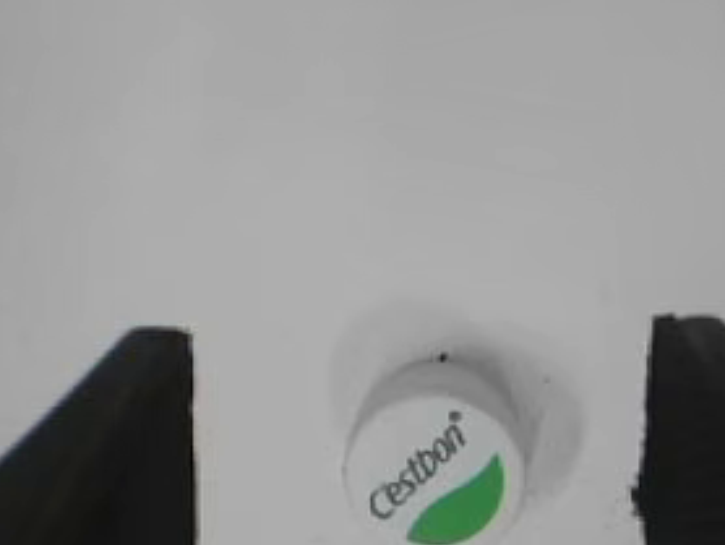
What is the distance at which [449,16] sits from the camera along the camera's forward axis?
0.675ft

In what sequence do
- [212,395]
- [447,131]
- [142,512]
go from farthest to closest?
[212,395] → [447,131] → [142,512]

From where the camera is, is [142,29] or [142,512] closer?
[142,512]

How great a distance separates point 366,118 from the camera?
21.3cm

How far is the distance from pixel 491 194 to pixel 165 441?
11.4cm

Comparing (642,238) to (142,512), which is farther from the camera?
(642,238)

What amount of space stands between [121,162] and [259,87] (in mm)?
28

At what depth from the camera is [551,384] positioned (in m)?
0.222

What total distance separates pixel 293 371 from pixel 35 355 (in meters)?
0.046

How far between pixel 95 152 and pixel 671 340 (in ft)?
0.442

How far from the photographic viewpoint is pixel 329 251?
0.724 feet

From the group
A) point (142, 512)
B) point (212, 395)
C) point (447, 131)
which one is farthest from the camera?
point (212, 395)

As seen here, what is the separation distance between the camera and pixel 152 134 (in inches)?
8.63

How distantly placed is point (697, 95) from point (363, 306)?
67 mm

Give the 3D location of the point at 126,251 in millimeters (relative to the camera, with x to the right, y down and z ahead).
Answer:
(-41, -4, 226)

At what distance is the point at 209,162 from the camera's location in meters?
0.219

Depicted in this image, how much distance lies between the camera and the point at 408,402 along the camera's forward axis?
0.214 metres

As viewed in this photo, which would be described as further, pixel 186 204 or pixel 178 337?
pixel 186 204

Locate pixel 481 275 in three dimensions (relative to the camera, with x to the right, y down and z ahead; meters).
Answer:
(0.020, 0.000, 0.218)

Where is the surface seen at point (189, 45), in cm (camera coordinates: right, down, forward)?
(-2.9, -3.8, 21.4)

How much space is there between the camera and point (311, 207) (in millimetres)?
219

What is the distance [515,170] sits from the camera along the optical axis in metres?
0.212

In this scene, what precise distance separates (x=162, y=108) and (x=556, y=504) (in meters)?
0.097
